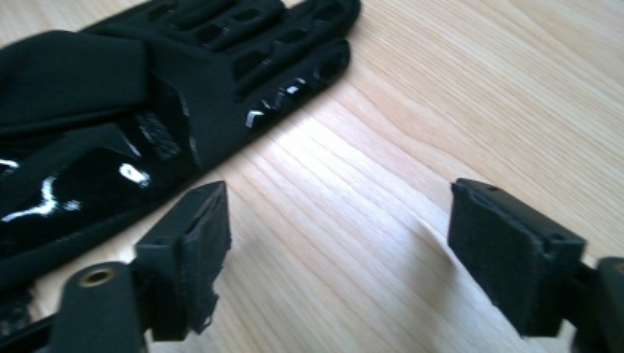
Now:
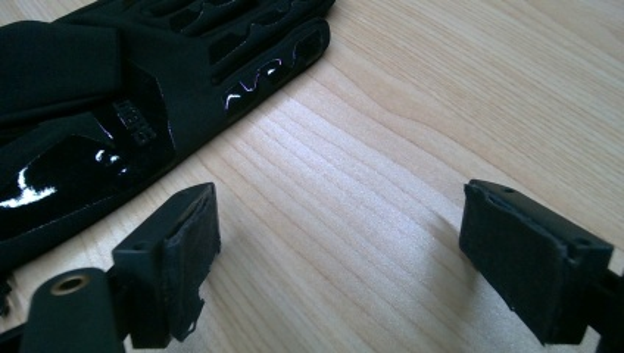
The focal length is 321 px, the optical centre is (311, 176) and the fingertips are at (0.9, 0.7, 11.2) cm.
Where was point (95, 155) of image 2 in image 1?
[119, 168]
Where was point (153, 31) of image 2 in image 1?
[178, 45]
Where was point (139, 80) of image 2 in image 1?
[163, 93]
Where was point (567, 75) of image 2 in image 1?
[582, 106]
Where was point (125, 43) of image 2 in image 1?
[151, 56]
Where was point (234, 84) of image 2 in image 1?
[256, 101]
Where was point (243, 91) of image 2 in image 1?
[265, 109]
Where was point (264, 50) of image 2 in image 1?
[286, 69]
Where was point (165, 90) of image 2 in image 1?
[189, 105]
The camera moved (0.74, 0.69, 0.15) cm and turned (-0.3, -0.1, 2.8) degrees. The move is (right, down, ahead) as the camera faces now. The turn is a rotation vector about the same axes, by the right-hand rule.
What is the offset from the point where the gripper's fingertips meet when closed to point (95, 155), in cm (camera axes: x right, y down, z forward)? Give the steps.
In image 1: (119, 168)
Lens distortion: small
Without the rotation = (119, 168) rotated by (0.3, 0.1, -2.8) degrees = (120, 176)
Shift in x = 120 - 95 = 25 px
Pixels from centre = 120 - 311 = -191 px
Depth = (focal length · move right - pixels from centre · move ahead) / shift = (321 · 0.74 - (-191) · 0.15) / 25 = (237.54 - (-28.65)) / 25 = 266.19 / 25 = 10.6 cm
Right of the camera = (x - centre x) · depth / focal length = (95 - 311) · 10.6 / 321 = -7.1 cm
Down from the camera = (y - centre y) · depth / focal length = (155 - 176) · 10.6 / 321 = -0.7 cm
From the fingertips = (right, down, depth) - fingertips = (-7.1, -0.7, 10.6) - (0.9, 0.7, 11.2) = (-8.0, -1.4, -0.6) cm
Between the fingers? no
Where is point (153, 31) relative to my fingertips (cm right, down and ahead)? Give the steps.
In image 1: (178, 45)
Lens distortion: small
Without the rotation = (178, 45) rotated by (0.3, 0.1, -2.8) degrees = (172, 50)
Shift in x = 172 - 153 = 19 px
Pixels from centre = 172 - 311 = -139 px
Depth = (focal length · move right - pixels from centre · move ahead) / shift = (321 · 0.74 - (-139) · 0.15) / 19 = (237.54 - (-20.85)) / 19 = 258.39 / 19 = 13.6 cm
Right of the camera = (x - centre x) · depth / focal length = (153 - 311) · 13.6 / 321 = -6.7 cm
Down from the camera = (y - centre y) · depth / focal length = (31 - 176) · 13.6 / 321 = -6.1 cm
From the fingertips = (right, down, depth) - fingertips = (-6.7, -6.1, 13.6) - (0.9, 0.7, 11.2) = (-7.6, -6.8, 2.4) cm
Between the fingers? no
